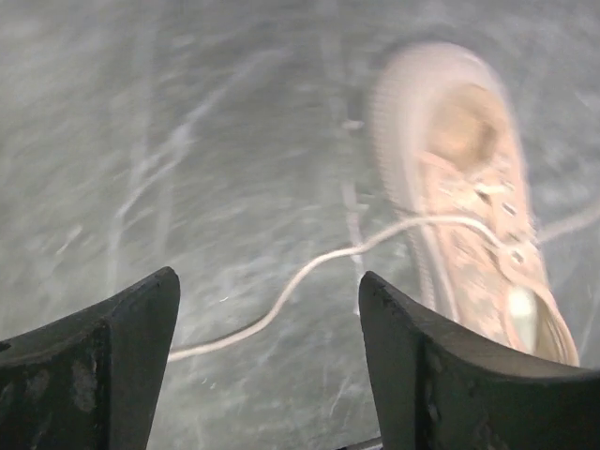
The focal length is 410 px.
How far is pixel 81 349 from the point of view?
7.7cm

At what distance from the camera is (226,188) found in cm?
28.0

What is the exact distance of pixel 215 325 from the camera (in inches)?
11.45

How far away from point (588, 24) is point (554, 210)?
0.497ft

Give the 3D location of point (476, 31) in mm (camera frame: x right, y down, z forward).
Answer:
(134, -147, 311)

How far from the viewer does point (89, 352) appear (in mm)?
79

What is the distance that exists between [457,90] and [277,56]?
12.0 cm

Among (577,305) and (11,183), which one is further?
(577,305)

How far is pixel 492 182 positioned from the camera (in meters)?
0.27

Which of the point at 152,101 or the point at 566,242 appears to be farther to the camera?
the point at 566,242

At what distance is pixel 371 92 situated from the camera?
0.30 metres

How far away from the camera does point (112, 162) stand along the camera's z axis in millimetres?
260

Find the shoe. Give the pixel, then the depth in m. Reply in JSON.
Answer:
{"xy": [471, 197], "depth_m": 0.268}

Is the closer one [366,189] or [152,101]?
[152,101]

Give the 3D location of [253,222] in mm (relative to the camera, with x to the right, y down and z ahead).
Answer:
(-33, -2, 288)

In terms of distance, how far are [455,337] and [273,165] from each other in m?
0.22

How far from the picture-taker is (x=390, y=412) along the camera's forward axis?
106 mm

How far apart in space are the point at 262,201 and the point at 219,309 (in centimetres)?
8.4
